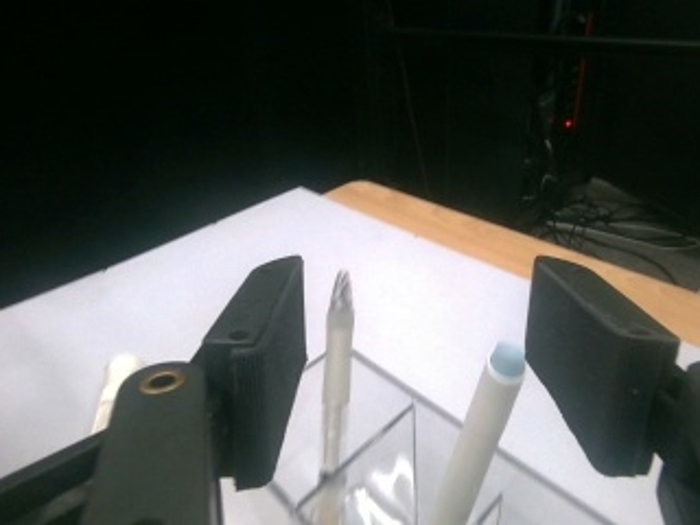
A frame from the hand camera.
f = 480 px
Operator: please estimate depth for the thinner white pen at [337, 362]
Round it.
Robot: 20 centimetres.
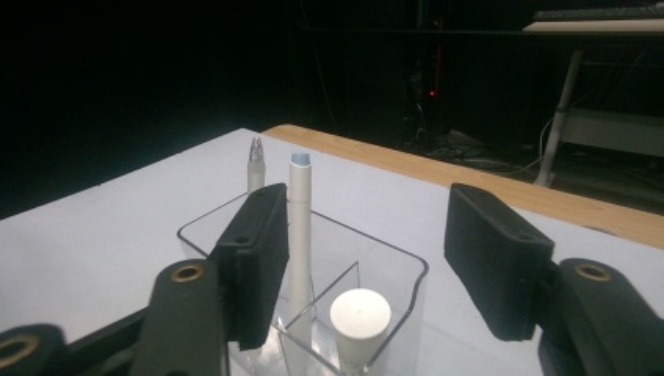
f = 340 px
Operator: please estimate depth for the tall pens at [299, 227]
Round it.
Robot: 20 centimetres.
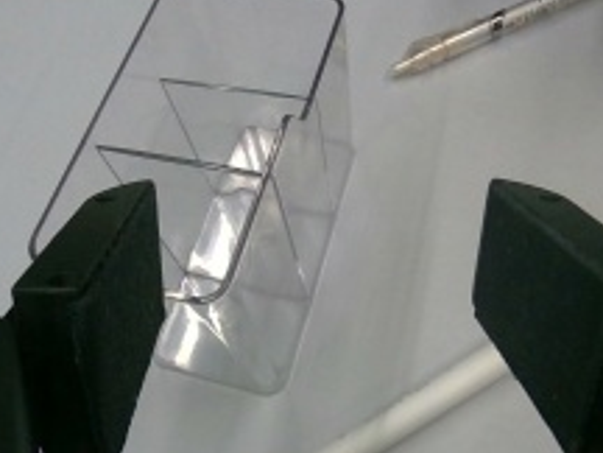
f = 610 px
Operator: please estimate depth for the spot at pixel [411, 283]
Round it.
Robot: 26 centimetres.
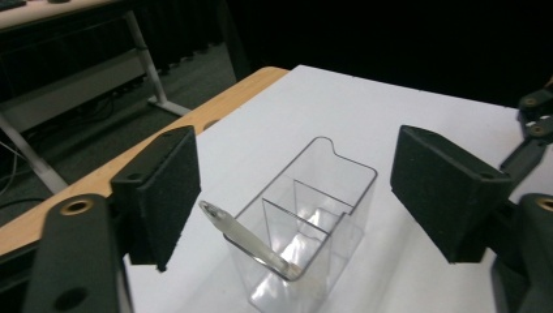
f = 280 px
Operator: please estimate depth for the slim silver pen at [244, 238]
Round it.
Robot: 19 centimetres.
